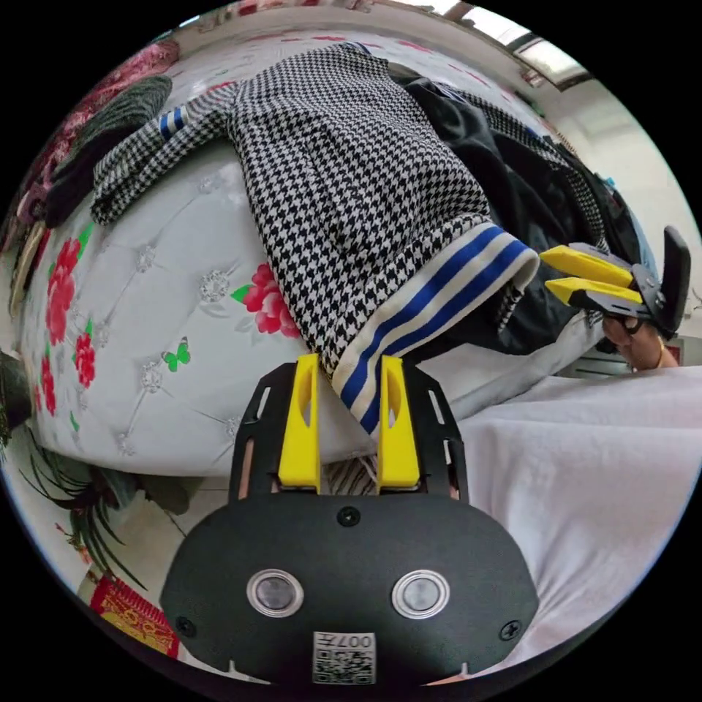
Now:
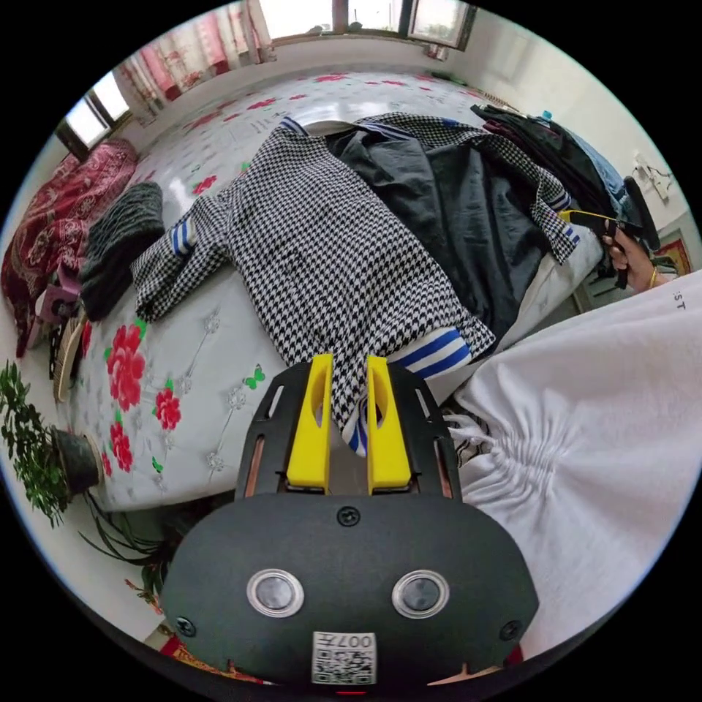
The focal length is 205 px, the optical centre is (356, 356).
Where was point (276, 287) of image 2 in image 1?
[286, 163]
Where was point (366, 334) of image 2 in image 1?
[408, 248]
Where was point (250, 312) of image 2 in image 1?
[237, 192]
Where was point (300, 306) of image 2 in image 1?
[315, 191]
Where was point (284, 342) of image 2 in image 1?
[280, 228]
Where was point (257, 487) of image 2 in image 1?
on the gripper
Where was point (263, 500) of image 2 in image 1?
on the gripper
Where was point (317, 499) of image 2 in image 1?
on the gripper
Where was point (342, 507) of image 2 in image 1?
on the gripper
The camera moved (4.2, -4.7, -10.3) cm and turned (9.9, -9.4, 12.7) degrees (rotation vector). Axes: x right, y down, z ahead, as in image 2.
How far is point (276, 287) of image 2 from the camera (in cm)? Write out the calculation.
Match in image 1: (286, 163)
Lens distortion: too large to triangulate
Depth ≈ 28.9 cm
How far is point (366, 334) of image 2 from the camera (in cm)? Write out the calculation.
Match in image 1: (408, 248)
Lens distortion: too large to triangulate
Depth ≈ 26.5 cm
